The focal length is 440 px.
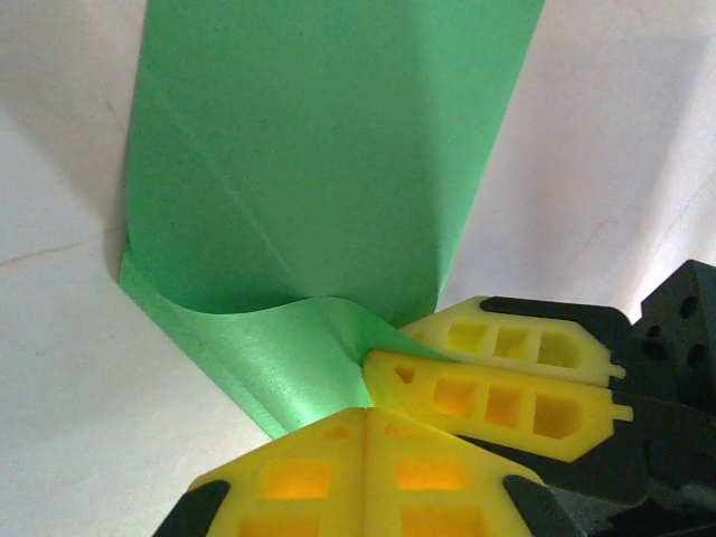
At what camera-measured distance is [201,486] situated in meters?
0.062

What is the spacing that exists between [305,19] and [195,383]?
0.082 metres

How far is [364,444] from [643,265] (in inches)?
11.15

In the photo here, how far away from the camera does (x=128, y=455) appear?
9.6cm

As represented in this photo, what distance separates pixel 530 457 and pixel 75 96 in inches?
4.30

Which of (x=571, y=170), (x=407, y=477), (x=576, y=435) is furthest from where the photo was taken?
(x=571, y=170)

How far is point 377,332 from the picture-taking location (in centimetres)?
12.3

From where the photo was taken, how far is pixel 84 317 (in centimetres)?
8.1

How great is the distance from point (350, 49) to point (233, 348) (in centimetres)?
7.2

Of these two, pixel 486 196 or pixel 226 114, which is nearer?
pixel 226 114

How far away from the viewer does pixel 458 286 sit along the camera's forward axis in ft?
0.508

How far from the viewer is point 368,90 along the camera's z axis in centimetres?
10.3

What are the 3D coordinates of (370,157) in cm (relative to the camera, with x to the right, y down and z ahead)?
(0.3, -2.8, 11.0)

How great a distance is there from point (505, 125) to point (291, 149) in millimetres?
79

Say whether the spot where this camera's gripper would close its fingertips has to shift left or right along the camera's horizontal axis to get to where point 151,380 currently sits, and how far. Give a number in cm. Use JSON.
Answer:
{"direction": "left", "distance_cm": 4.6}

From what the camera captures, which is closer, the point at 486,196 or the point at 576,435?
the point at 576,435

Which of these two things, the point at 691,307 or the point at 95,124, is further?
the point at 691,307

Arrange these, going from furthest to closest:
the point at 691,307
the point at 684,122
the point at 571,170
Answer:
the point at 684,122, the point at 571,170, the point at 691,307

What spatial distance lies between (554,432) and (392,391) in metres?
0.040

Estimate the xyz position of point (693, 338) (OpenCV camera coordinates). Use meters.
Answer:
(0.086, 0.018, 0.111)

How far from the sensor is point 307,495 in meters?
0.070

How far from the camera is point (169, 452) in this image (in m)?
0.102

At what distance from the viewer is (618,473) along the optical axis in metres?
0.089

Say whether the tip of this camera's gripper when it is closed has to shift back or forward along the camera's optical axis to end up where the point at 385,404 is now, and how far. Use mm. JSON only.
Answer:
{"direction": "forward", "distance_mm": 24}

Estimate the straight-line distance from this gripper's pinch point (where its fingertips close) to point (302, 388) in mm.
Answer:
29

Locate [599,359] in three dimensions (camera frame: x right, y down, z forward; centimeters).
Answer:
(6.0, 2.3, 10.9)

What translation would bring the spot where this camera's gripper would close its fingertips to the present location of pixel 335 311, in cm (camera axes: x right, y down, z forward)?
(-0.8, -2.3, 2.5)
